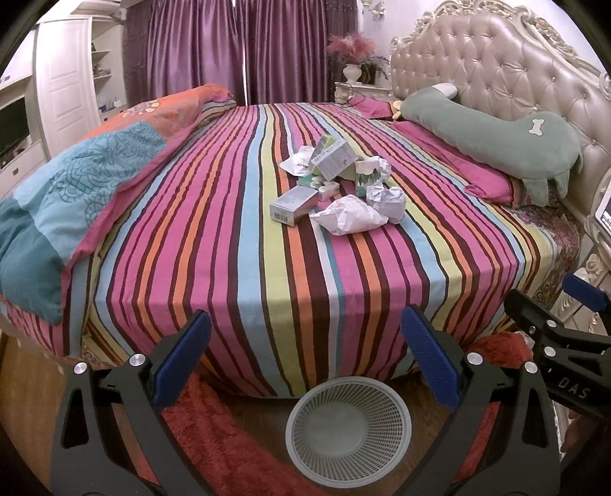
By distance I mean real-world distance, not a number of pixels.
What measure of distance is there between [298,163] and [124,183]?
16.20 inches

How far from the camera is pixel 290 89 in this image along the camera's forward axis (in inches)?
86.63

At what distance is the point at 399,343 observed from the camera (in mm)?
370

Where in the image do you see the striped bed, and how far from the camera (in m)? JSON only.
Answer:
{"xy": [229, 248], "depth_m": 0.344}

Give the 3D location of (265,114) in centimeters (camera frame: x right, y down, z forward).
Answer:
(-21.0, -72.0, 110.1)

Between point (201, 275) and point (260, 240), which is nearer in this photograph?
point (201, 275)

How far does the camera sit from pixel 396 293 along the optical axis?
30.5 cm

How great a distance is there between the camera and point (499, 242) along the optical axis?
0.35 metres

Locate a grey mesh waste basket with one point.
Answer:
(348, 424)

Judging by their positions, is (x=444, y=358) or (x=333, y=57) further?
(x=333, y=57)

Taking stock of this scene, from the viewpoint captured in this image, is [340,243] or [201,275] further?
[340,243]

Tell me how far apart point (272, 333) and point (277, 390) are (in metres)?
0.22

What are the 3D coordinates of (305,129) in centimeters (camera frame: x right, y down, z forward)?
(0.2, -45.5, 81.8)

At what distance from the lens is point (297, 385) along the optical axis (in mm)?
417

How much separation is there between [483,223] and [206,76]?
281.0 cm

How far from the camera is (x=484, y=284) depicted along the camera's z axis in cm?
32.3

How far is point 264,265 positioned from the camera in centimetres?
32.5

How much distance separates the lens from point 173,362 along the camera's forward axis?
70 millimetres

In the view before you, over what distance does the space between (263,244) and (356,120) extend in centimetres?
94.9
